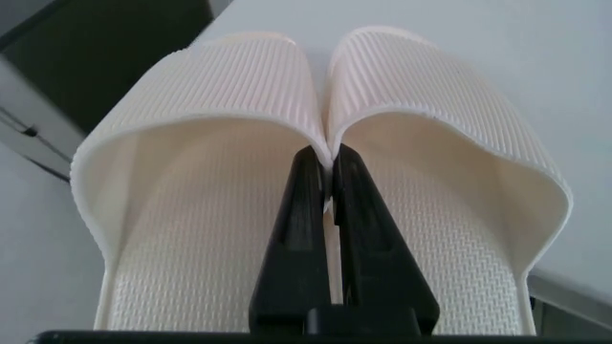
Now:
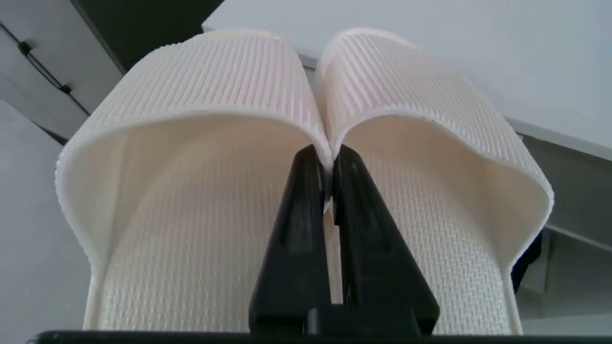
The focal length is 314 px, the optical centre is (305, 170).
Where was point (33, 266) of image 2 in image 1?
[15, 297]
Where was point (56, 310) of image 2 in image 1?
out of view
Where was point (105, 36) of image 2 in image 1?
[56, 90]
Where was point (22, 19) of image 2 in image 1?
out of view
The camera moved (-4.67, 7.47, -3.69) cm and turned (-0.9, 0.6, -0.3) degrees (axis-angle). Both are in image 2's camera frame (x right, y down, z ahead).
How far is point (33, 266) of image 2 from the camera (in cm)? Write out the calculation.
Same point in image 1: (15, 297)
Lens distortion: small
Without the rotation = (15, 297) rotated by (0.9, -0.6, 0.3) degrees = (10, 291)
Disparity in y = 291 - 266 = 25 px
Pixels from centre = 291 - 170 = 121 px
Depth = (focal length * move down - pixels from centre * move ahead) / disparity = (314 * 7.47 - 121 * (-3.69)) / 25 = (2345.58 - (-446.49)) / 25 = 2792.07 / 25 = 111.7 cm
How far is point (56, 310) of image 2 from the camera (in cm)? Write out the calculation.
Same point in image 1: out of view, so can't triangulate
Depth by eye ~ 102.2 cm
